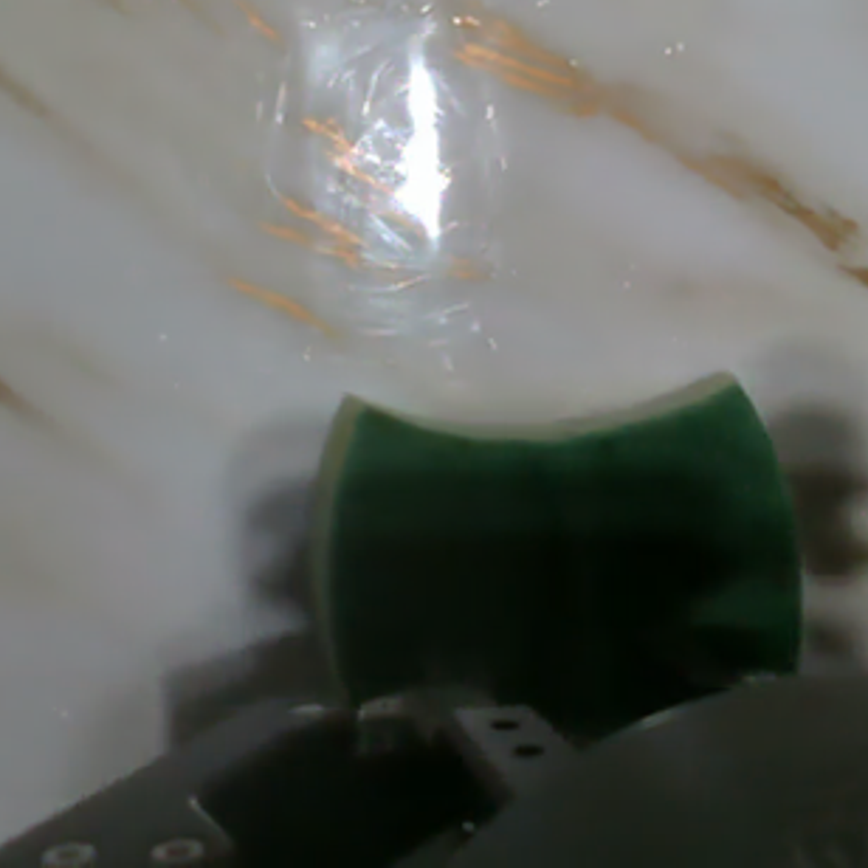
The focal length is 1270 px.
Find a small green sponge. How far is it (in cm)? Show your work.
Pixel: (556, 562)
Opposite edges: (315, 577), (796, 548)
Apparent size = sqrt((796 - 315)^2 + (577 - 548)^2) = 482 px
Physical size ≈ 10.0 cm
Depth = focal length * physical size / apparent size = 1270 * 10.0 / 482 = 26.3 cm
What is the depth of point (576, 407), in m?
0.291
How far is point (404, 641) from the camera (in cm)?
26.3
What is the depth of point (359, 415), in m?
0.289
